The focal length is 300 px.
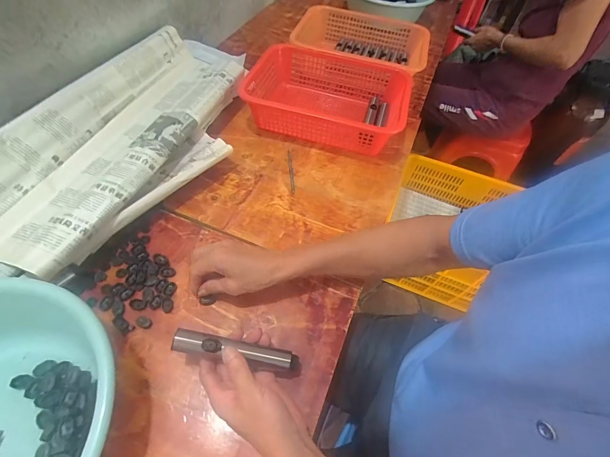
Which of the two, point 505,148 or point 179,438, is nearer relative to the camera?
point 179,438

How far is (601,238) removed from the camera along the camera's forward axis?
0.690 ft

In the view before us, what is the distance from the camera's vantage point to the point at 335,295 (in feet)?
1.52

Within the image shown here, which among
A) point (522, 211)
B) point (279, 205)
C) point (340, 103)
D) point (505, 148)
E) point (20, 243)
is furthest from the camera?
point (505, 148)

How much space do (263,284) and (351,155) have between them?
0.37 meters

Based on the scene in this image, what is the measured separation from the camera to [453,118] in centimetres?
98.8

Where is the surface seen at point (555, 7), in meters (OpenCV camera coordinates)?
(0.627, -0.555, 0.757)

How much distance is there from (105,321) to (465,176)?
3.774ft

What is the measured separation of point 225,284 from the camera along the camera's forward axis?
40.6 centimetres

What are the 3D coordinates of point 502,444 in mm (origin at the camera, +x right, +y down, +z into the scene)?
(142, 156, 218)

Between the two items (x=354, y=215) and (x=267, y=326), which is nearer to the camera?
(x=267, y=326)

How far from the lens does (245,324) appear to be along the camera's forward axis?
0.43 metres

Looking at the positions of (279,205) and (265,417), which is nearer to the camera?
(265,417)

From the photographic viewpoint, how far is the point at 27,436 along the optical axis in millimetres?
327

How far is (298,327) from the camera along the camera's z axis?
0.43 metres

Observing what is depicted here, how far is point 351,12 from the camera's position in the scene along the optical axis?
76.7 cm

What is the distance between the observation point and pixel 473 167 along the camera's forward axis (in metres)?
1.09

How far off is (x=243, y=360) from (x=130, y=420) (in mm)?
149

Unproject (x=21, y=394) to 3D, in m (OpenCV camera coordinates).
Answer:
(-0.329, 0.192, 0.351)

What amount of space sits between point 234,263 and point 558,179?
1.178ft

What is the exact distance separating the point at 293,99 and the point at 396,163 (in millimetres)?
298

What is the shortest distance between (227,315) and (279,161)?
326 mm

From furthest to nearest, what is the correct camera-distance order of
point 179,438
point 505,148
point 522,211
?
1. point 505,148
2. point 179,438
3. point 522,211
